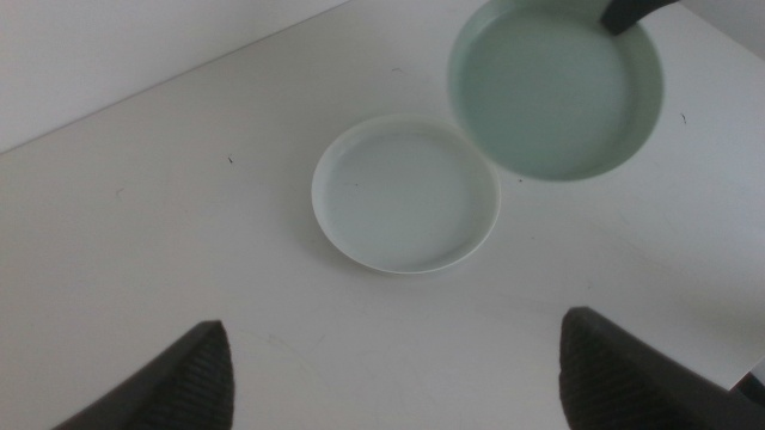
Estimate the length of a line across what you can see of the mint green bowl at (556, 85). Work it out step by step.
True size ~ 17.2 cm
Opposite edges: (450, 90), (662, 90)
Apparent size = 662 - 450 = 212 px
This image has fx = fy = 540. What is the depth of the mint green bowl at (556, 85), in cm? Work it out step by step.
Distance from the camera = focal length * true size / apparent size = 540 * 17.2 / 212 = 43.8 cm
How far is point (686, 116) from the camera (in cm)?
61.4
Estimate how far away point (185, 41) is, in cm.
61.3
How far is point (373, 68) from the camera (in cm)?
66.2
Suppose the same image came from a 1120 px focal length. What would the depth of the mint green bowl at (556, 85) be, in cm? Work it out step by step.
Distance from the camera = focal length * true size / apparent size = 1120 * 17.2 / 212 = 90.9 cm
